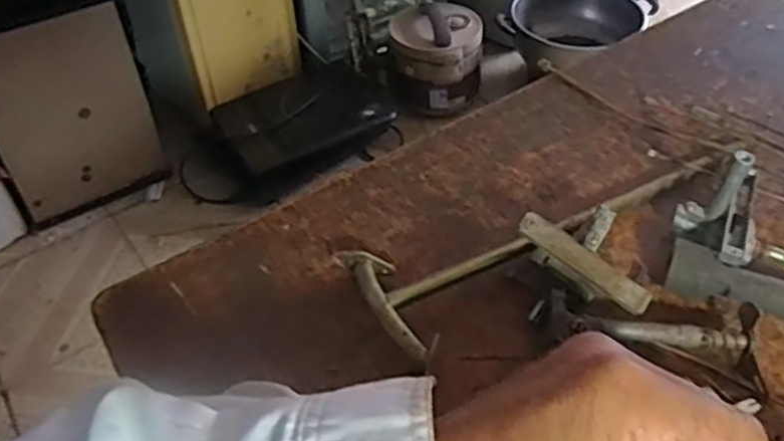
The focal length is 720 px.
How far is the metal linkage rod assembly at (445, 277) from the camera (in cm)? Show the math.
Opposite edges: (337, 258), (722, 155)
Actual size ≈ 24.1 cm
Size in the image = √((722 − 337)² + (258 − 155)²) = 399 px
Depth = focal length × actual size ÷ size in the image = 720 × 24.1 ÷ 399 = 43.5 cm
